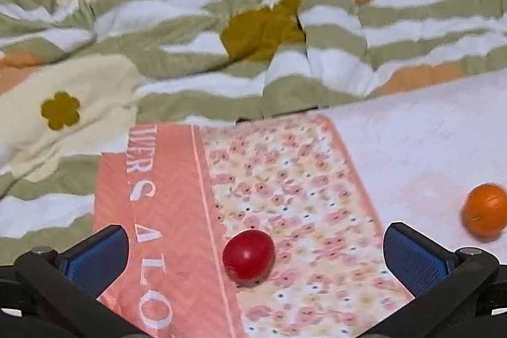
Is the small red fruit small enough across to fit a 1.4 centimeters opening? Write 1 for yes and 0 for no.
0
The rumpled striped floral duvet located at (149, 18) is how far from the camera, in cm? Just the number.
77.1
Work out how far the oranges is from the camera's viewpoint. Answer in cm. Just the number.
24.5
